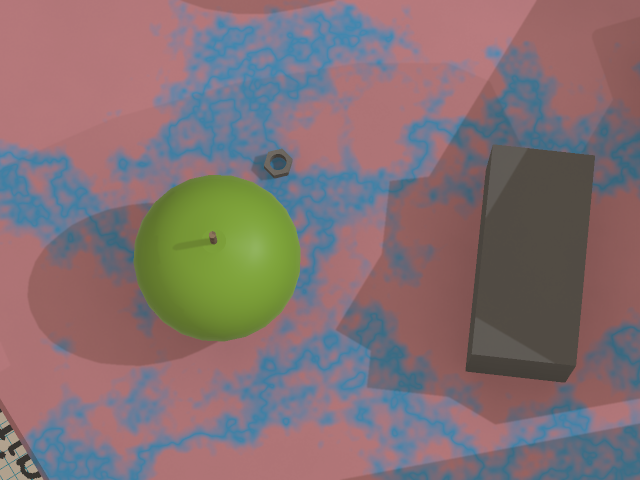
Looking through the camera, the block @ (530,263) is about 82 cm away.
Looking through the camera, the nut @ (275,155) is about 86 cm away.
Looking through the camera, the spot at (343,35) is about 88 cm away.
Looking through the camera, the spot at (586,247) is about 82 cm away.
